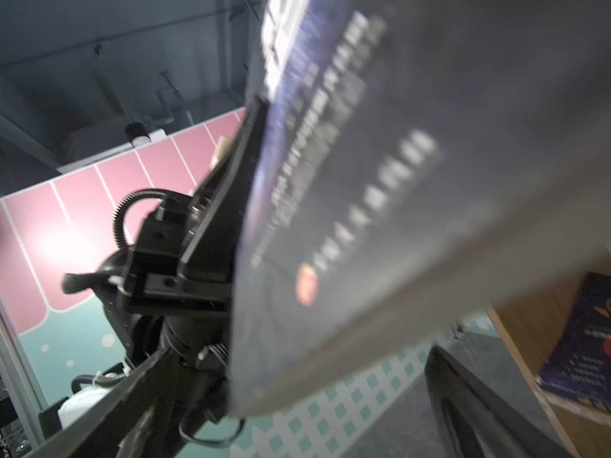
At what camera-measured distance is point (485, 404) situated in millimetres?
68

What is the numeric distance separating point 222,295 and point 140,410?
5.4 cm

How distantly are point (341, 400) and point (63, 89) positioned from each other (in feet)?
11.339

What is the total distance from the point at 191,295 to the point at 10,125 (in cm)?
303.6

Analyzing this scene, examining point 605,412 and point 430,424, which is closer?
point 605,412

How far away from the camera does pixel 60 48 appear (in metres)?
2.143

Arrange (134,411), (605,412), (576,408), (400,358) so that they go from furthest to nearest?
(400,358) → (576,408) → (605,412) → (134,411)

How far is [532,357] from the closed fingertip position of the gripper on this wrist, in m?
0.320

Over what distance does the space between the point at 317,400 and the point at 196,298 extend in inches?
28.59

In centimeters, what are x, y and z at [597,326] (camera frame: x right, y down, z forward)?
(30.7, 9.6, 27.8)

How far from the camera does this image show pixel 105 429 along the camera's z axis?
63 millimetres

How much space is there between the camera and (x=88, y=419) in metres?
0.063

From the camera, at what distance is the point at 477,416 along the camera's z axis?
0.230 ft

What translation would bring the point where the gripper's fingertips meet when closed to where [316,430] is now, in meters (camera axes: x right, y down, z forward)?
(0.033, 0.457, 0.606)

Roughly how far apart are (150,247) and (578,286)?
1.485 feet

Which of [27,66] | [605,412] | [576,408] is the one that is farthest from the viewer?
[27,66]

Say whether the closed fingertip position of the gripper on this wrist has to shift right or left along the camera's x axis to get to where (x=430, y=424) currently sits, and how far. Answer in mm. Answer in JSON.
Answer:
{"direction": "right", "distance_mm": 278}

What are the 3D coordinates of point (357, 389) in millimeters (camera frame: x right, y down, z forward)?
(148, 429, 752)

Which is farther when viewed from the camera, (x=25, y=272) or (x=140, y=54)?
(x=140, y=54)

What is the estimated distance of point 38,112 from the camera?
7.725ft

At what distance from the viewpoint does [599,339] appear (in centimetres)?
26.9

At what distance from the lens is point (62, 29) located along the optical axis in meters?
2.045

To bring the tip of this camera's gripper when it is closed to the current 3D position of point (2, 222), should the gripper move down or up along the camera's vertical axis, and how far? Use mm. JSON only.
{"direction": "up", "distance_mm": 62}

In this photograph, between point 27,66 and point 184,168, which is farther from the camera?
point 27,66

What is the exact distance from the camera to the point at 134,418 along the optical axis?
0.242 feet

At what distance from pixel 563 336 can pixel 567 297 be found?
0.148ft

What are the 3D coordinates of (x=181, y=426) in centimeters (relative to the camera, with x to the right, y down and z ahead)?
(-8.9, 13.4, 18.8)
